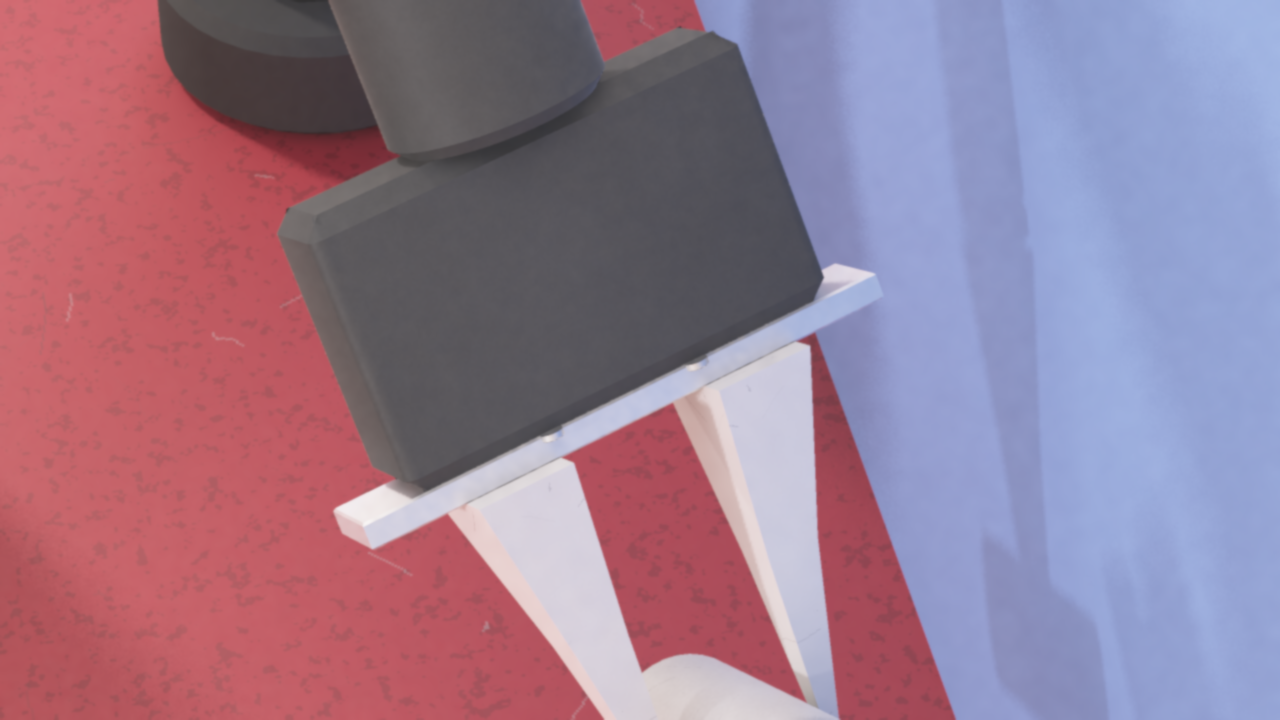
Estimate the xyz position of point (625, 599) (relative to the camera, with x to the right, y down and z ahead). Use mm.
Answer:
(-4, 60, 1048)

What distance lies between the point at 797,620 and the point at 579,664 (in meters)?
0.049

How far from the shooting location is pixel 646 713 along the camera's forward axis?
860 mm

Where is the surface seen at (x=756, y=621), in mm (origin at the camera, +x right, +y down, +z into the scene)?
(29, 65, 1042)

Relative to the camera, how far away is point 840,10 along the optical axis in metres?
1.033

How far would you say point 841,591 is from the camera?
1050 mm

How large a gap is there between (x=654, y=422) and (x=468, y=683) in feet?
0.338

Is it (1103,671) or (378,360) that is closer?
(378,360)

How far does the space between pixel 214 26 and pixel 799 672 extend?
35.7 centimetres

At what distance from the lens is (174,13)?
3.838 ft

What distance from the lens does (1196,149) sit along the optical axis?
2.492 ft

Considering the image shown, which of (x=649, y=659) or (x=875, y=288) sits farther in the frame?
(x=649, y=659)

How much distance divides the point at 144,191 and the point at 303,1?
0.226 ft

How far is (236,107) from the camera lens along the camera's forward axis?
46.18 inches

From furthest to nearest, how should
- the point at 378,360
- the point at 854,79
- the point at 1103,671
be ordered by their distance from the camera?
the point at 854,79
the point at 1103,671
the point at 378,360

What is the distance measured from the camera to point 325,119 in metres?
1.169

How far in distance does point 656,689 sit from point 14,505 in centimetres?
24.3

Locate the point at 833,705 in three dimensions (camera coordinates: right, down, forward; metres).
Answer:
(0.041, 0.073, 0.878)

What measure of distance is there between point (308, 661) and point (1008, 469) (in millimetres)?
198

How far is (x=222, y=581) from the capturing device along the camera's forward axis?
105.1cm

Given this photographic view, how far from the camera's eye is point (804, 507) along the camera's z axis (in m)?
0.863

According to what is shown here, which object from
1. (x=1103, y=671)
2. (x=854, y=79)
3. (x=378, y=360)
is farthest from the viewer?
(x=854, y=79)

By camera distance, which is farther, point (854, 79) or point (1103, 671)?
point (854, 79)
